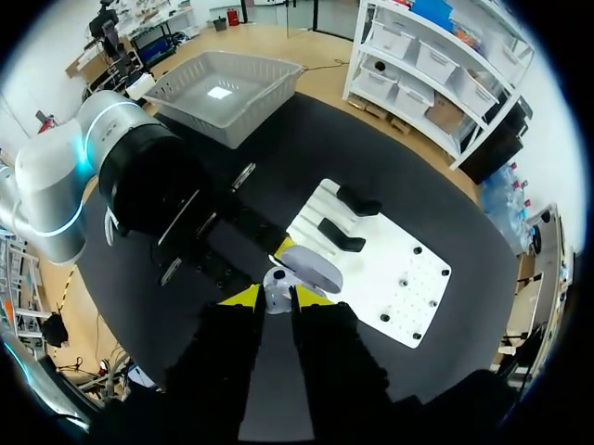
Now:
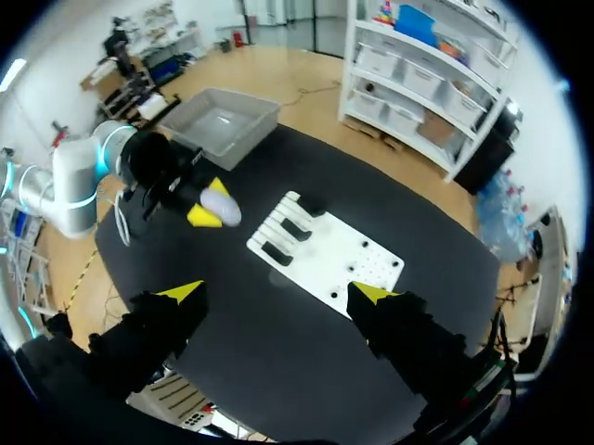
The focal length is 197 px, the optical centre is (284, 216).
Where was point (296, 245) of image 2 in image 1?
[338, 255]
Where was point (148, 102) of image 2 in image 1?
[137, 82]
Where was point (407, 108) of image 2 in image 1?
[418, 91]
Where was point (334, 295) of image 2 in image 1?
[385, 318]
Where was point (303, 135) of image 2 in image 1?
[330, 107]
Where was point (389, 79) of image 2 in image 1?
[401, 59]
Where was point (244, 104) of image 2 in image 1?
[252, 68]
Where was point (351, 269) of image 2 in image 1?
[404, 283]
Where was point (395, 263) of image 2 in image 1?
[445, 271]
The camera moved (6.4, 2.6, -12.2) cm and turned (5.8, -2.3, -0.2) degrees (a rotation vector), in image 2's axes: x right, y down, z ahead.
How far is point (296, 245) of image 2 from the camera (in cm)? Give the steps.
Match in image 1: (338, 255)
Lens distortion: small
Without the rotation = (338, 255) rotated by (-5.8, 2.3, 0.2) degrees = (348, 277)
Disparity in x = 348 - 296 = 52 px
Pixels from centre = 348 - 284 = 64 px
Depth = (focal length * move right - pixels from centre * move ahead) / disparity = (197 * 6.4 - 64 * (-12.2)) / 52 = (1260.8 - (-780.8)) / 52 = 2041.6 / 52 = 39.3 cm
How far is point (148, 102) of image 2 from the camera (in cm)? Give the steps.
Match in image 1: (137, 82)
Lens distortion: too large to triangulate
Depth by eye: about 176.4 cm
